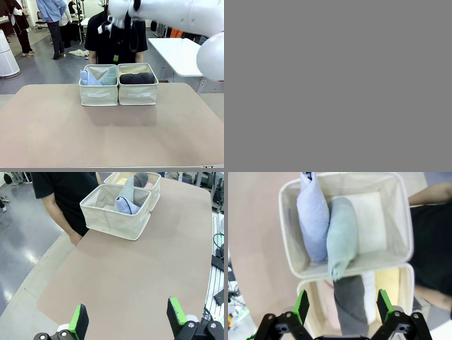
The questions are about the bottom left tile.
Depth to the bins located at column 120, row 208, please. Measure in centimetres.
Around 55.4 cm
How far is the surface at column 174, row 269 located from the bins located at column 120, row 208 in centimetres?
Around 31.9 cm
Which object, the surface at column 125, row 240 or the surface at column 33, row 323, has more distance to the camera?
The surface at column 33, row 323
